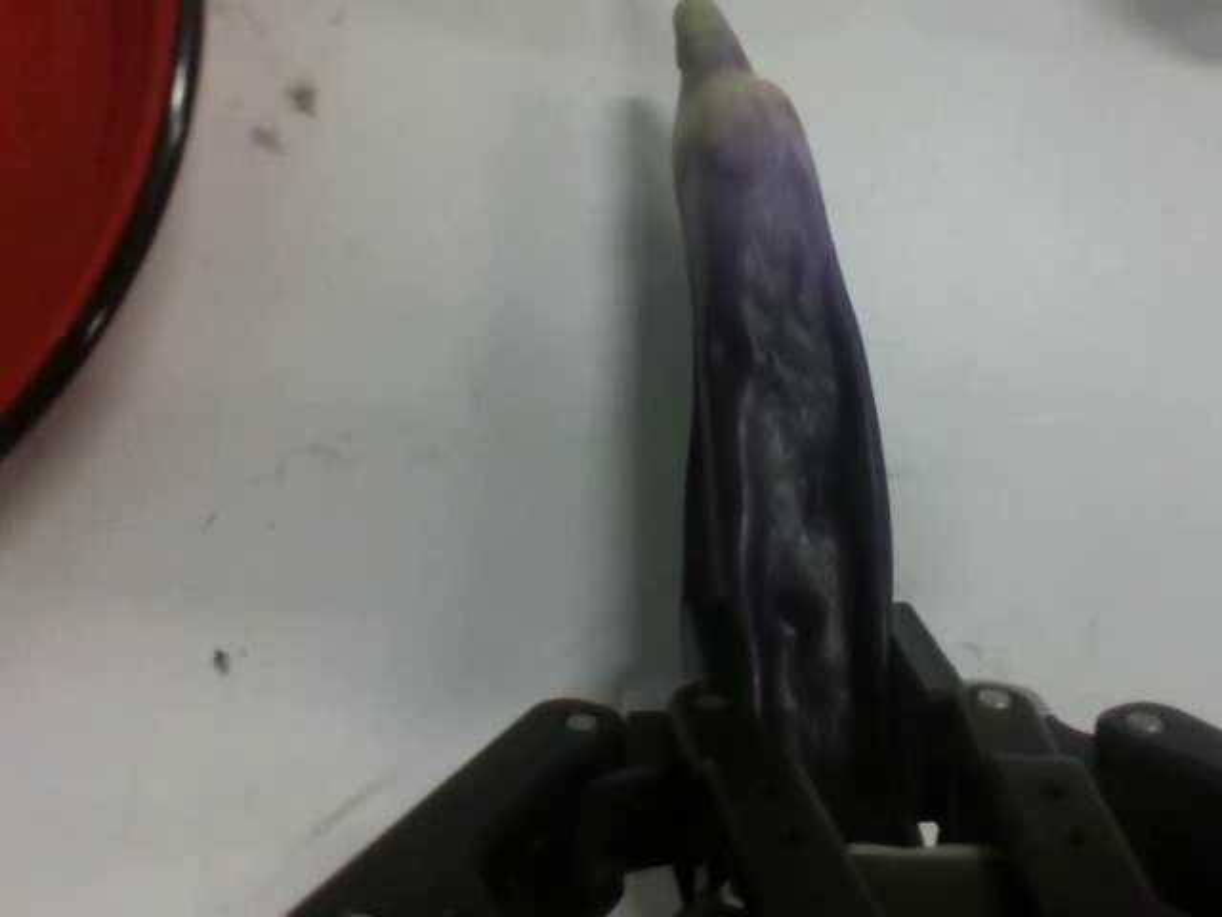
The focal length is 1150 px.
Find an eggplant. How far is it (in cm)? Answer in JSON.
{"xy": [787, 539], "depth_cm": 16.4}
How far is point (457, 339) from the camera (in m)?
0.237
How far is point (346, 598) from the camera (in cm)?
22.9
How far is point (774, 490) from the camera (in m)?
0.167
